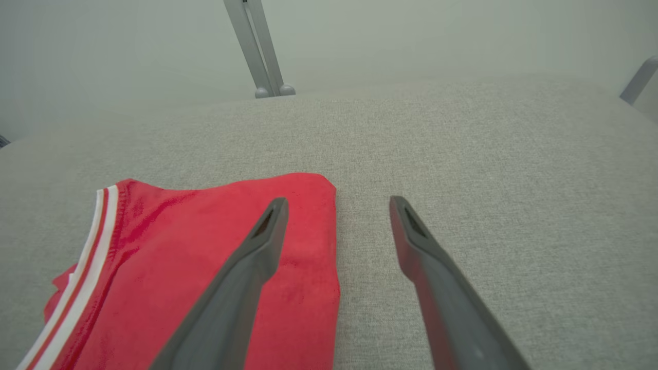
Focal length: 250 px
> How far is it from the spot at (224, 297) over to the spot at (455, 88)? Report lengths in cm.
~38 cm
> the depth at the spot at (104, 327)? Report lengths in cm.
~15 cm
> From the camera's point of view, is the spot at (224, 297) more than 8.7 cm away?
No
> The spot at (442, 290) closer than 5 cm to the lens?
No
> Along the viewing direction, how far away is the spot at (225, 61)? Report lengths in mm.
~635 mm
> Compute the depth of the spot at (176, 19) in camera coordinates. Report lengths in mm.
~564 mm
